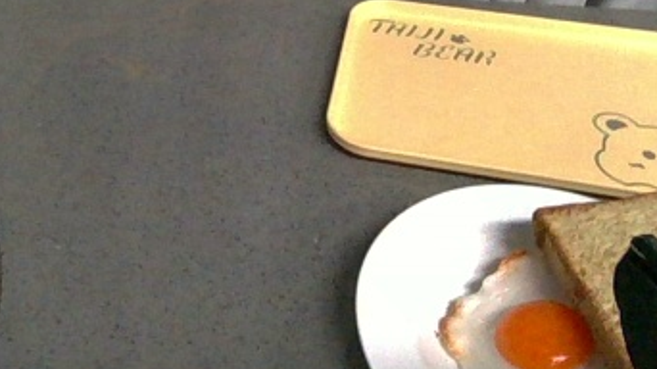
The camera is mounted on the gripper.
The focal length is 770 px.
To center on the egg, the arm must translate right.
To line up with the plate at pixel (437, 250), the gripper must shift right.
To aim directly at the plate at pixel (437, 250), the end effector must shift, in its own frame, down.
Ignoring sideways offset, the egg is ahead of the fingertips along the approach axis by 18 cm.
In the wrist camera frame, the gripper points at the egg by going down.
